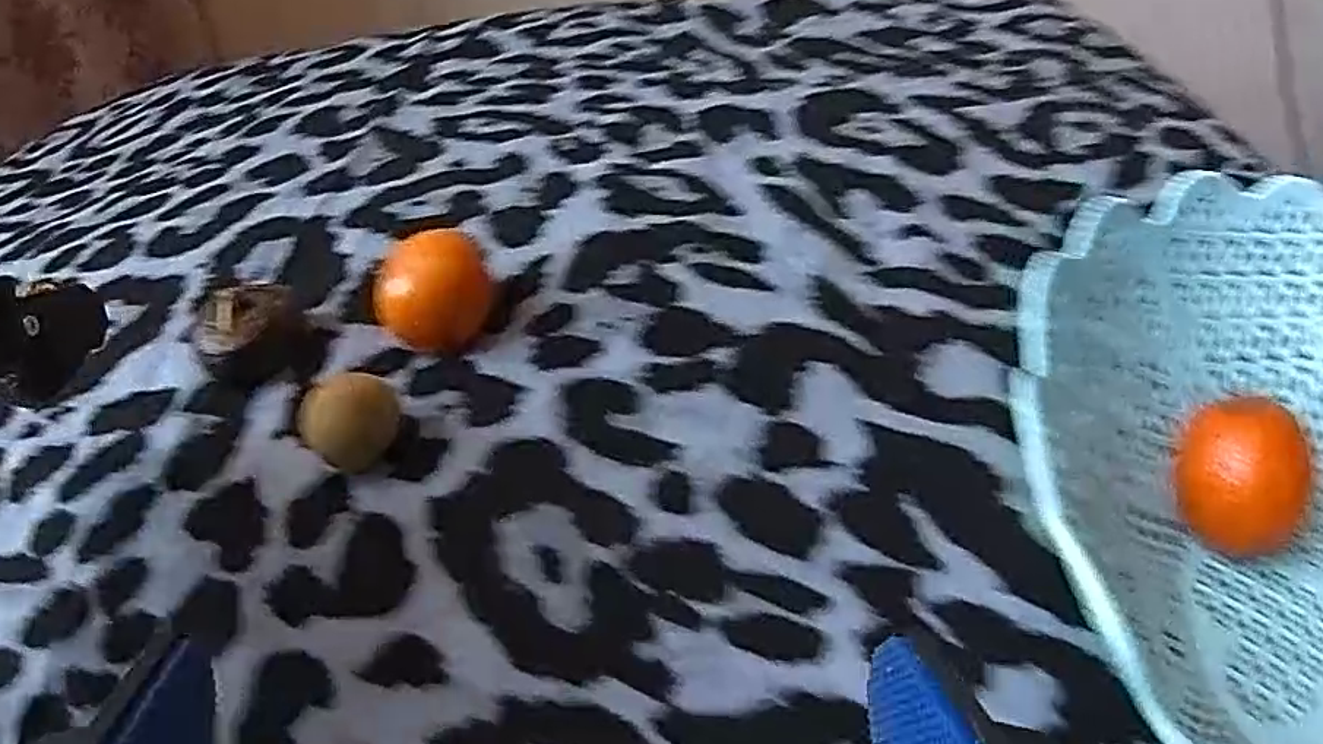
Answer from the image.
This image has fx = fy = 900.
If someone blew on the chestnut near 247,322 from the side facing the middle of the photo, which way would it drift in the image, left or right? left
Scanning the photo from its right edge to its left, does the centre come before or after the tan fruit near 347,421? before
